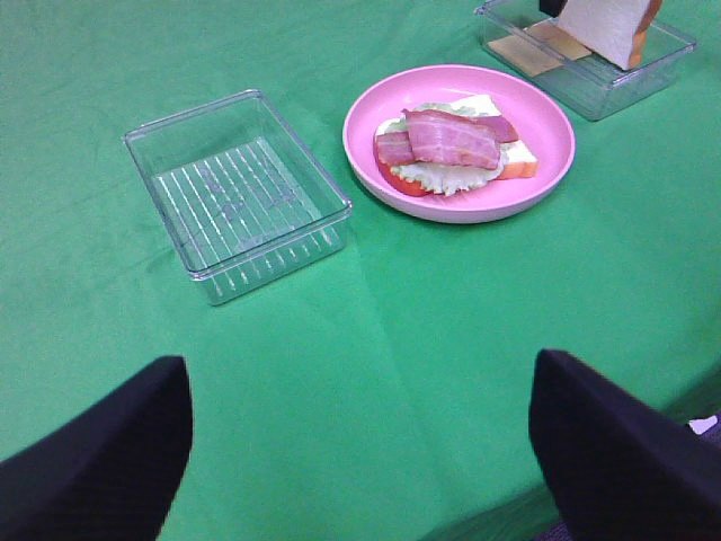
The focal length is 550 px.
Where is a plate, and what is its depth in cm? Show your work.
Pixel: (539, 121)
Edge pixels: (344, 143), (575, 143)
Apparent size = 575 - 344 = 231 px
Real size ≈ 20.8 cm
Depth = focal length · real size / apparent size = 550 · 20.8 / 231 = 49.5 cm
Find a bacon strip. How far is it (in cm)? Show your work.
Pixel: (444, 138)
Edge pixels: (409, 133), (500, 143)
Apparent size = √((500 - 409)² + (143 - 133)²) = 92 px
Real size ≈ 8.0 cm
Depth = focal length · real size / apparent size = 550 · 8.0 / 92 = 47.8 cm
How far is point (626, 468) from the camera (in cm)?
8.4
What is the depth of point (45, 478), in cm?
7.3
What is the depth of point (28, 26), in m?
0.724
